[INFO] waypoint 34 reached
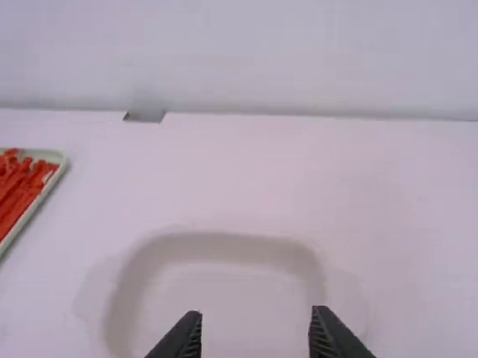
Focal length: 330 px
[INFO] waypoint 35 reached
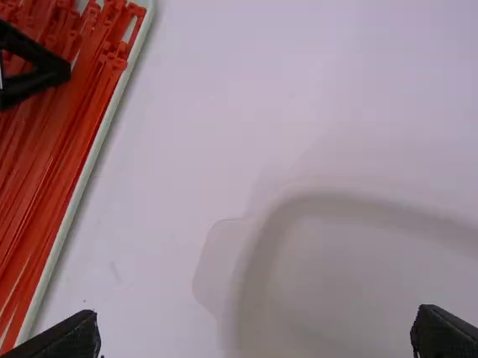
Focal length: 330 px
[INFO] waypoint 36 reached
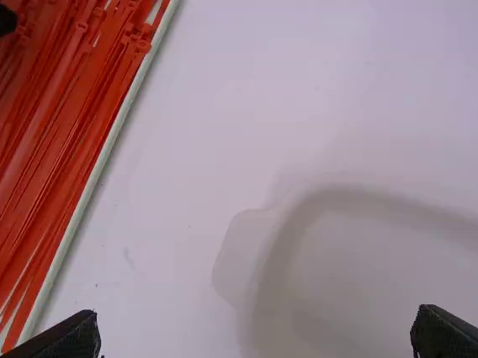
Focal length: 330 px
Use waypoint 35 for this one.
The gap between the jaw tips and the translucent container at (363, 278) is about 156 mm.
